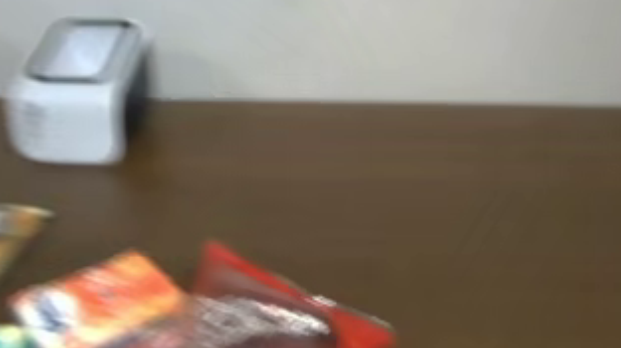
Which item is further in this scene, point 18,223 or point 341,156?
point 341,156

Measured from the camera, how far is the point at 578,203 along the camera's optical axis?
1.519 ft

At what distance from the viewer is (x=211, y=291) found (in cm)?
32.2

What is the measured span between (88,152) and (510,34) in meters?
0.385

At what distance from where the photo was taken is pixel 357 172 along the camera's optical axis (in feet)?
1.680

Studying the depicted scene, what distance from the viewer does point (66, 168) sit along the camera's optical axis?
1.742 ft

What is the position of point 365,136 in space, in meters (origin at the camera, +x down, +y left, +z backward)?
(-0.034, -0.048, -0.570)

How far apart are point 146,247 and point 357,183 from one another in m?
0.165

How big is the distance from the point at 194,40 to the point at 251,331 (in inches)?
15.30

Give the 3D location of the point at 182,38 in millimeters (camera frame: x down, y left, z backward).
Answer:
(-131, 123, -622)

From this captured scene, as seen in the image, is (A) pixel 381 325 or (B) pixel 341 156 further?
(B) pixel 341 156

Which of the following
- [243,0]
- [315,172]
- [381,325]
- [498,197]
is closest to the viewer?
[381,325]

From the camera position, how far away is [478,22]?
586mm

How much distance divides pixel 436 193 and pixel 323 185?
0.085 metres

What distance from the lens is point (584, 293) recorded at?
37.8 centimetres

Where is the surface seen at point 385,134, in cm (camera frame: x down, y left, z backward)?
(-3.5, -6.6, -56.9)

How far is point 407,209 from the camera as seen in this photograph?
1.519ft

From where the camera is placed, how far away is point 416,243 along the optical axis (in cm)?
42.6

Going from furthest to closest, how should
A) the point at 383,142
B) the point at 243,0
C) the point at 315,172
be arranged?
the point at 243,0 → the point at 383,142 → the point at 315,172

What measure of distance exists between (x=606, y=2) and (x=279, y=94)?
1.018ft

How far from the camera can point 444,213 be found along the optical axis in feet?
1.498

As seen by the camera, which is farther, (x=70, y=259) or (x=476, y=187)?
(x=476, y=187)

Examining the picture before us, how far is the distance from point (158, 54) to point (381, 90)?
22.1cm
